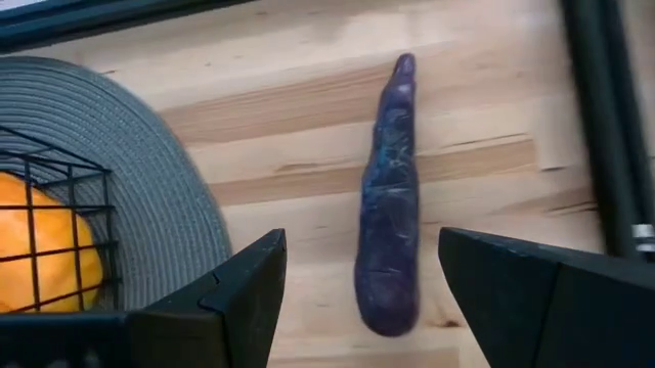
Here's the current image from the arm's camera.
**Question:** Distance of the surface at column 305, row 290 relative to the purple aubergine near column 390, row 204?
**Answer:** 8.6 centimetres

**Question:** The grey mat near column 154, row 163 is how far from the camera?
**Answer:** 23.7 centimetres

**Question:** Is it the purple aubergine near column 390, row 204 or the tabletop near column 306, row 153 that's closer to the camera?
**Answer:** the purple aubergine

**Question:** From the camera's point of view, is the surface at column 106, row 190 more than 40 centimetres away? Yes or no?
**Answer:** no

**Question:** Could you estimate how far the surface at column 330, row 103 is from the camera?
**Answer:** 22.4 centimetres

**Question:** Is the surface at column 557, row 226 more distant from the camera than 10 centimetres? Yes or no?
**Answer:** yes

